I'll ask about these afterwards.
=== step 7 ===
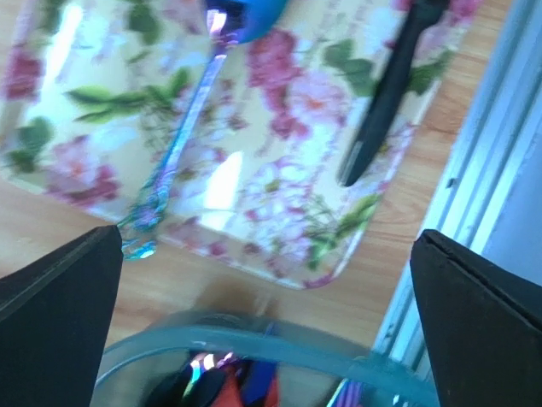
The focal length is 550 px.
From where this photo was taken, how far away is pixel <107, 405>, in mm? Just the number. 378
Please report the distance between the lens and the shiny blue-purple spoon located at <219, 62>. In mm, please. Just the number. 288
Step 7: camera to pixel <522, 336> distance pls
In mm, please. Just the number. 85
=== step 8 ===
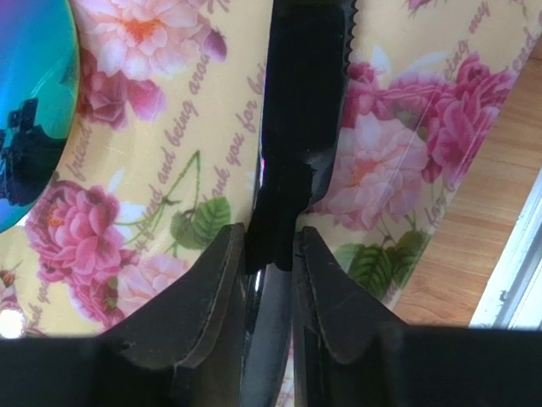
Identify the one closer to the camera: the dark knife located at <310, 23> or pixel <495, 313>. dark knife located at <310, 23>
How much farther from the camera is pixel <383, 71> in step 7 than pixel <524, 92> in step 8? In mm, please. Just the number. 166
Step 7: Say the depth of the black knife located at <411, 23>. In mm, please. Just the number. 293
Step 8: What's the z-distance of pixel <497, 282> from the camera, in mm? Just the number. 168
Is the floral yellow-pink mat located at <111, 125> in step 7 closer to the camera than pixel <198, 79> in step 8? no
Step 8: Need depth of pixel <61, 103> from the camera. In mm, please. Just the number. 129
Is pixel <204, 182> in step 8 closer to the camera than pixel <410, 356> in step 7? yes
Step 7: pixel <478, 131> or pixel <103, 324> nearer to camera pixel <103, 324>
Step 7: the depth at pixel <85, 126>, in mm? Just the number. 308
